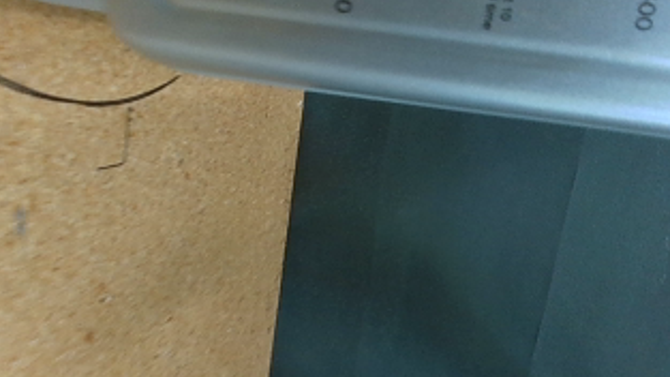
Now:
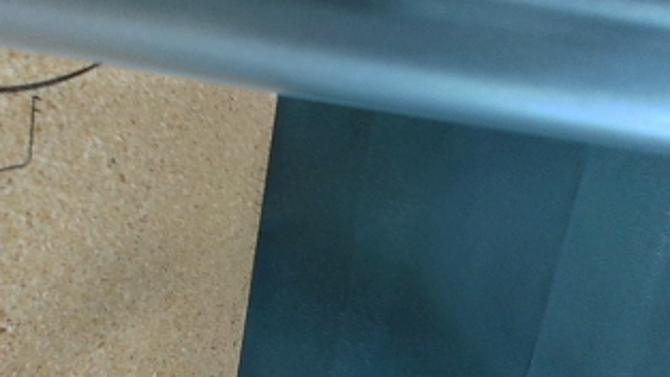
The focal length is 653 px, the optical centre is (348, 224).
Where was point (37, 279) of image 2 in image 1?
[127, 259]
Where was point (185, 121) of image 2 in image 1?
[232, 127]
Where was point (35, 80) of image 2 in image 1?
[129, 95]
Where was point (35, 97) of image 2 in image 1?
[129, 109]
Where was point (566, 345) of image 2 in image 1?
[568, 323]
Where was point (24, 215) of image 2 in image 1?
[120, 205]
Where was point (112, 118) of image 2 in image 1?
[181, 126]
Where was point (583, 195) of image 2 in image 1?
[580, 187]
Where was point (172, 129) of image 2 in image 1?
[223, 134]
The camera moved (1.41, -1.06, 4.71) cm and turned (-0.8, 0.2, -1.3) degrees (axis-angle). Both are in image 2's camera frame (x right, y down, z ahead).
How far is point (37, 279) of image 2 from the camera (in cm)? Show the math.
Same point in image 1: (127, 259)
Lens distortion: small
Without the rotation = (127, 259) rotated by (0.8, -0.2, 1.3) degrees = (124, 245)
Disparity in x = 124 - 37 = 87 px
Pixels from centre = 124 - 348 = -224 px
Depth = (focal length × move right - pixels from centre × move ahead) / disparity = (653 × 1.41 - (-224) × 4.71) / 87 = (920.73 - (-1055.04)) / 87 = 1975.77 / 87 = 22.7 cm
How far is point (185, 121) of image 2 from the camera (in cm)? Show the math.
Same point in image 1: (232, 127)
Lens distortion: small
Without the rotation = (232, 127) rotated by (0.8, -0.2, 1.3) degrees = (232, 115)
Disparity in x = 232 - 185 = 47 px
Pixels from centre = 232 - 348 = -116 px
Depth = (focal length × move right - pixels from centre × move ahead) / disparity = (653 × 1.41 - (-116) × 4.71) / 47 = (920.73 - (-546.36)) / 47 = 1467.09 / 47 = 31.2 cm
